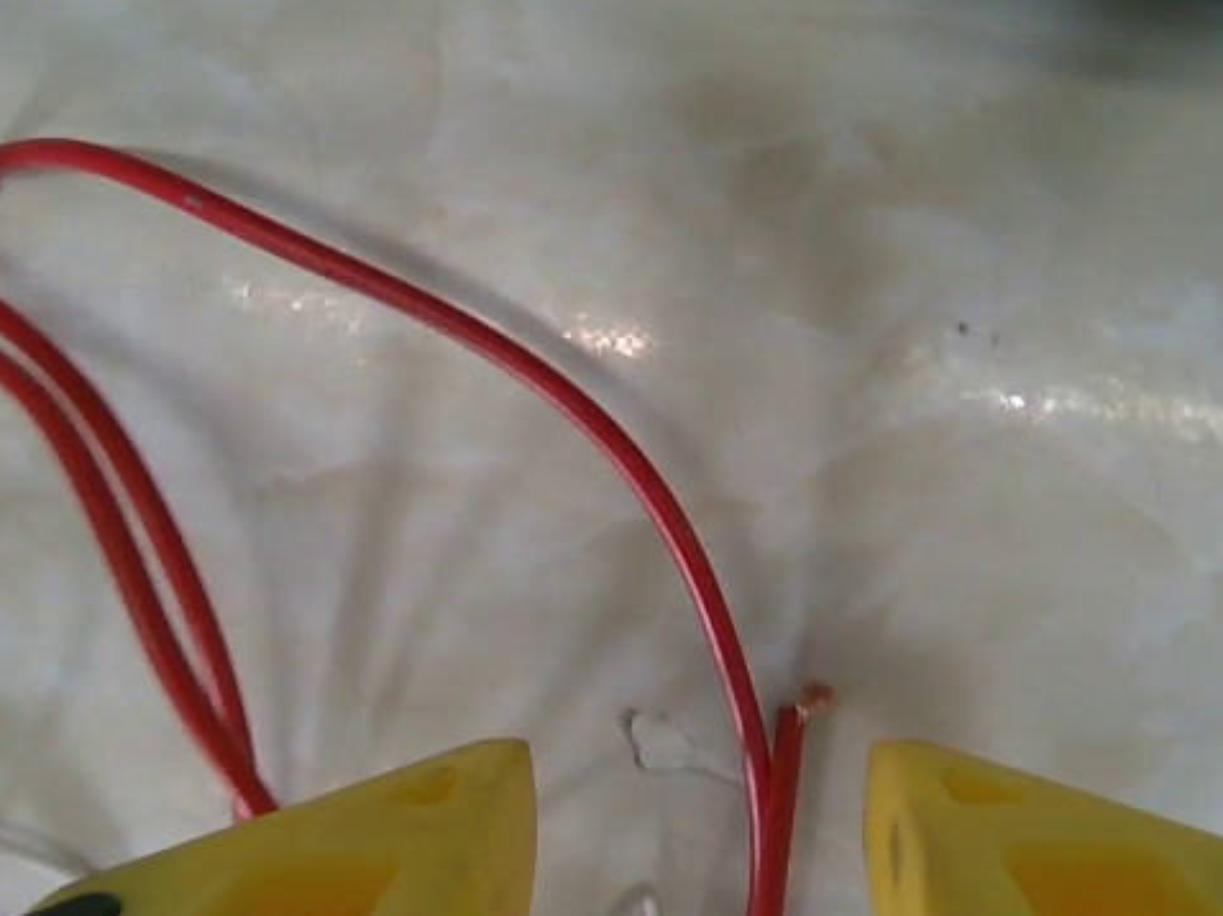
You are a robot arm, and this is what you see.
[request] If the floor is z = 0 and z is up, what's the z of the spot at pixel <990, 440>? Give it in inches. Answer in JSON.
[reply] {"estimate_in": 0.0}
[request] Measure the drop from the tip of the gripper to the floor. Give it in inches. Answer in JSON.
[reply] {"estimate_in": 1.0}
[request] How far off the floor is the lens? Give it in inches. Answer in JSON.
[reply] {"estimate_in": 4.5}
